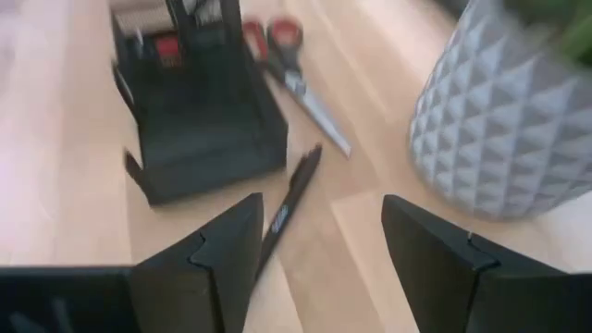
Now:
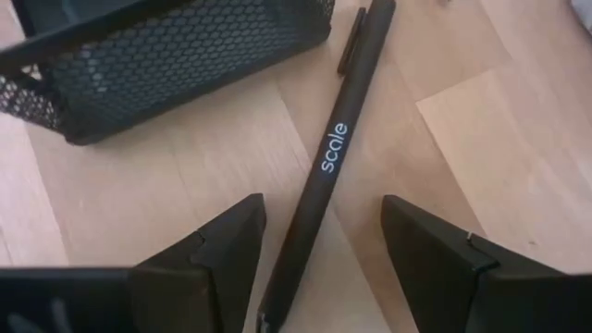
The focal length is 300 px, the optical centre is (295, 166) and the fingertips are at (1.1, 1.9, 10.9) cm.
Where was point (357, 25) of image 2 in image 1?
[300, 163]
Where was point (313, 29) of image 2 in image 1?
[277, 156]
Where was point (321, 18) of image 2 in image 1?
[282, 152]
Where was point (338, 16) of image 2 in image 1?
[290, 155]
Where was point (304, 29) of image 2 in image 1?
[273, 156]
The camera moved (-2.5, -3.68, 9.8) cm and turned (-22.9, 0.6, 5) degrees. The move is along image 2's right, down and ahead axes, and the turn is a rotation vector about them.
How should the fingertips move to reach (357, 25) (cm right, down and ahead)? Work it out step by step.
Same point in image 1: (300, 163)
Lens distortion: small
Corrected for the turn = (300, 163) rotated by (22.9, -0.6, -5) degrees = (291, 36)
Parallax in x = 291 - 357 = -66 px
Pixels from centre = 291 - 295 = -4 px
Depth = (focal length * move right - pixels from centre * move ahead) / parallax = (300 * (-2.5) - (-4) * 9.8) / (-66) = (-750 - (-39.2)) / (-66) = -710.8 / (-66) = 10.8 cm
Right of the camera = (x - centre x) * depth / focal length = (357 - 295) * 10.8 / 300 = 2.2 cm
Down from the camera = (y - centre y) * depth / focal length = (25 - 166) * 10.8 / 300 = -5.1 cm
From the fingertips = (right, down, depth) - fingertips = (2.2, -5.1, 10.8) - (1.1, 1.9, 10.9) = (1.1, -7.0, -0.1) cm
Between the fingers? no
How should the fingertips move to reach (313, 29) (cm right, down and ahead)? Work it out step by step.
Same point in image 1: (277, 156)
Lens distortion: small
Corrected for the turn = (277, 156) rotated by (22.9, -0.6, -5) degrees = (265, 29)
Parallax in x = 265 - 313 = -48 px
Pixels from centre = 265 - 295 = -30 px
Depth = (focal length * move right - pixels from centre * move ahead) / parallax = (300 * (-2.5) - (-30) * 9.8) / (-48) = (-750 - (-294)) / (-48) = -456 / (-48) = 9.5 cm
Right of the camera = (x - centre x) * depth / focal length = (313 - 295) * 9.5 / 300 = 0.6 cm
Down from the camera = (y - centre y) * depth / focal length = (29 - 166) * 9.5 / 300 = -4.3 cm
From the fingertips = (right, down, depth) - fingertips = (0.6, -4.3, 9.5) - (1.1, 1.9, 10.9) = (-0.5, -6.2, -1.4) cm
Between the fingers? no
